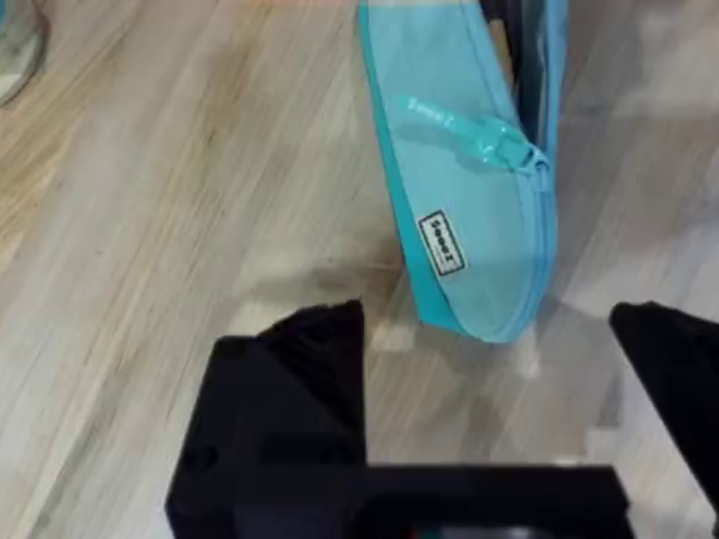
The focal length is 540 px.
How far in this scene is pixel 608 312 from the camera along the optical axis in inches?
12.53

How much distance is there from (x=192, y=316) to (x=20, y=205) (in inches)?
5.33

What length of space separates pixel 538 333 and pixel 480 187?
0.112 metres

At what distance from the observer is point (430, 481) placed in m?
0.099

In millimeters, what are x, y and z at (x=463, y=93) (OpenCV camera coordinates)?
(48, -81, 252)

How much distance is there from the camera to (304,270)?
33.5 cm

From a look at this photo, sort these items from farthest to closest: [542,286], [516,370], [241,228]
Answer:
[241,228] > [516,370] > [542,286]

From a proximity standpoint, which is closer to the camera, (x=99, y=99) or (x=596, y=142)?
(x=596, y=142)

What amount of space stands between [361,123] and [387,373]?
155 millimetres

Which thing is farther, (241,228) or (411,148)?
(241,228)

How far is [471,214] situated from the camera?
26.3cm

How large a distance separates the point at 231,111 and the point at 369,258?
129 mm

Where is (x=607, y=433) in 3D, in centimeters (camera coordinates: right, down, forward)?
(14.3, 9.5, 31.2)

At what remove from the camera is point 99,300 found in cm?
34.3

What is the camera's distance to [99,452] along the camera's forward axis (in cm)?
33.4

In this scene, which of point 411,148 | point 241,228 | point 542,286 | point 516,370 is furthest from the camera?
point 241,228

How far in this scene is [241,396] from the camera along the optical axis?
13.7cm

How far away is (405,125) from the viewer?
289 millimetres

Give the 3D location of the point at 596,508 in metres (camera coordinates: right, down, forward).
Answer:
(0.041, 0.041, 0.093)

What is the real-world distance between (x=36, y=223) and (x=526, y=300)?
0.995 ft

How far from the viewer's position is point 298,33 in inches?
13.76

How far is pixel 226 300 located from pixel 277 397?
20.9cm

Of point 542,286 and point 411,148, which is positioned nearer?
point 542,286
